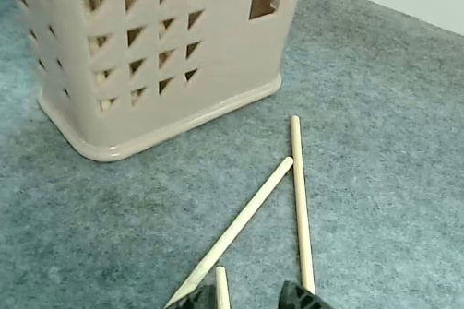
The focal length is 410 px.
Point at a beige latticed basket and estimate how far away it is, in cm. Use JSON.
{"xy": [157, 66], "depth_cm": 21.5}
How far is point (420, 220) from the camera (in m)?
0.25
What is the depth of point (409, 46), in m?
0.38
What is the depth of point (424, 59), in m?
0.38
